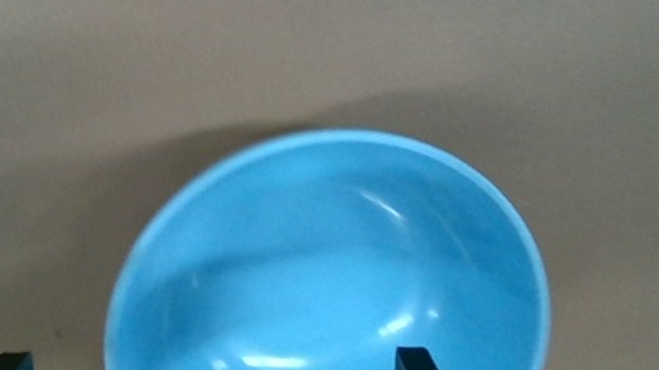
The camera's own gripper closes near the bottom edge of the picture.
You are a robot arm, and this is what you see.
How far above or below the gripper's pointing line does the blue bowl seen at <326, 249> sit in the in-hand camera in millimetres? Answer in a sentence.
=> In tool coordinates, the vertical delta from the gripper's pointing axis to the blue bowl seen at <326, 249> is 12 mm up.
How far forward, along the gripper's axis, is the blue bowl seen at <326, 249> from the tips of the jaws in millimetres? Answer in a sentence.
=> Counting only the direction the gripper points, the blue bowl seen at <326, 249> is ahead of the jaw tips by 65 mm.
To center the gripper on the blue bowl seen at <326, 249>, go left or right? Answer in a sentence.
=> With respect to the fingers, the blue bowl seen at <326, 249> is located on the right.
